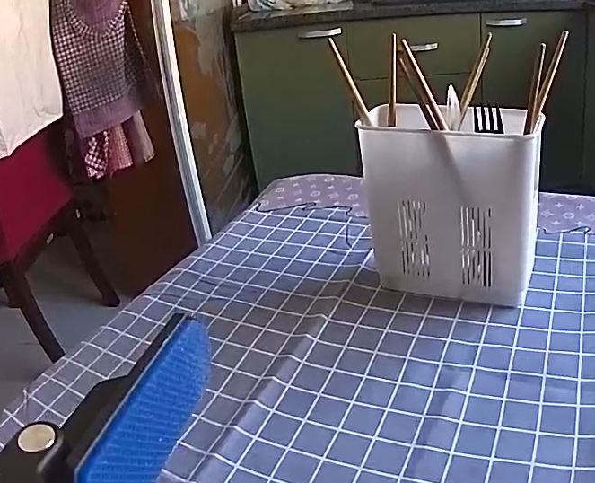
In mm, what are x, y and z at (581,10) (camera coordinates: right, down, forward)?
(971, -803, 1619)

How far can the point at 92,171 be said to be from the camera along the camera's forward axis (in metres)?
1.523

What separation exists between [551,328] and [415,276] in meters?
0.125

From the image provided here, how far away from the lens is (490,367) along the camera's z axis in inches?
15.21

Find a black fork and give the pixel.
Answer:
(488,118)

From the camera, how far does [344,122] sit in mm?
1970

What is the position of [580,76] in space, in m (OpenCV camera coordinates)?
(1.011, -0.590, 1.747)

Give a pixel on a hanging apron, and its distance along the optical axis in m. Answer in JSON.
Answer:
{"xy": [91, 27], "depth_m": 1.283}

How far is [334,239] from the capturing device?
1.956 ft

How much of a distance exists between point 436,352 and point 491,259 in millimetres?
87

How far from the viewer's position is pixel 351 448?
13.78 inches

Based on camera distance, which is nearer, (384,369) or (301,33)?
(384,369)

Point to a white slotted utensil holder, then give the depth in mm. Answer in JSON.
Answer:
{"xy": [450, 199], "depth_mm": 413}

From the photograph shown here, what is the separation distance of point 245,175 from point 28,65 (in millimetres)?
1015

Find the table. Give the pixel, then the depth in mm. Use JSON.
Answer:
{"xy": [397, 476], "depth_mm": 323}

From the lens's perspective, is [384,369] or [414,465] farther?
[384,369]

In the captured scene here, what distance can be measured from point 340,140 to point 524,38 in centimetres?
76.5

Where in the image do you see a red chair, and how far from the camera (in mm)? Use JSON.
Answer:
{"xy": [11, 224], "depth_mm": 1307}

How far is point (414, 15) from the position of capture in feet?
5.678

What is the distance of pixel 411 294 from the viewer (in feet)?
1.594

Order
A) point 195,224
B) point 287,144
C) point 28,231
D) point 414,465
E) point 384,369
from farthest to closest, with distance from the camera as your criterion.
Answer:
point 287,144 > point 195,224 > point 28,231 > point 384,369 > point 414,465

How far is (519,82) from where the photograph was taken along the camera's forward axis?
179.8 centimetres
